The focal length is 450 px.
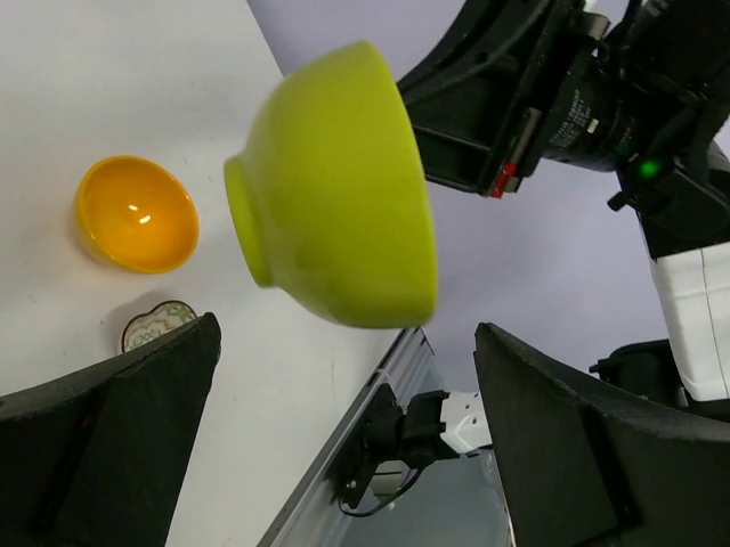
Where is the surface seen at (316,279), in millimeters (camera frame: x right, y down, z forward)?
(-15, 1, 146)

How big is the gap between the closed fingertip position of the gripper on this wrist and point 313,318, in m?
0.500

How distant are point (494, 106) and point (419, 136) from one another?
41 millimetres

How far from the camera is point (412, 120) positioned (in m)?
0.218

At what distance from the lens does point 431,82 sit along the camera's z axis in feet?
0.697

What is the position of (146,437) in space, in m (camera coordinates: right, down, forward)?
(-0.050, 0.037, 0.101)

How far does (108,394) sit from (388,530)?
67.3cm

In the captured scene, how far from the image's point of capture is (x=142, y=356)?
0.106m

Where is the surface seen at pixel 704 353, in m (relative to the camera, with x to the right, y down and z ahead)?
(0.278, 0.063, 0.360)

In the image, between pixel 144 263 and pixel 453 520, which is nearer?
pixel 144 263

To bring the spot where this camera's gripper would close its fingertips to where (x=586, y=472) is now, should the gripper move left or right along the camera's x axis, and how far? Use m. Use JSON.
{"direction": "right", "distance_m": 0.043}

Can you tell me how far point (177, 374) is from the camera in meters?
0.117

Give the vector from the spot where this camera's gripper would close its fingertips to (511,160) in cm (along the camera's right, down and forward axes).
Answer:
(8.3, -7.8, 8.1)

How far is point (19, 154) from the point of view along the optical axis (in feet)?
1.250

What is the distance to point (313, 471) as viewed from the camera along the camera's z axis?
562mm

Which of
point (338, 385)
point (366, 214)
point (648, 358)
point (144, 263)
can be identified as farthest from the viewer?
point (338, 385)

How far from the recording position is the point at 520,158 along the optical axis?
233mm

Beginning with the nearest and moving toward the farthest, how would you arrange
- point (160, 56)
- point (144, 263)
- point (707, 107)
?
point (707, 107), point (144, 263), point (160, 56)

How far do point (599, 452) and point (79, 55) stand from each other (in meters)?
0.562

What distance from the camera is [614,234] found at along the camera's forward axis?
0.676 m

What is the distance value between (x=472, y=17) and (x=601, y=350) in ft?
2.293

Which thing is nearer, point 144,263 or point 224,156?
point 144,263

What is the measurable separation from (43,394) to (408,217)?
0.094 meters

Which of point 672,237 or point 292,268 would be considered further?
point 672,237

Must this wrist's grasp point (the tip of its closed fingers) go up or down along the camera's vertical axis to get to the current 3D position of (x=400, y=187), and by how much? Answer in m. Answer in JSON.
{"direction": "up", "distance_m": 0.043}

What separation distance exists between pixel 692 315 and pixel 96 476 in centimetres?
39.8

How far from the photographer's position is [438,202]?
0.768 meters
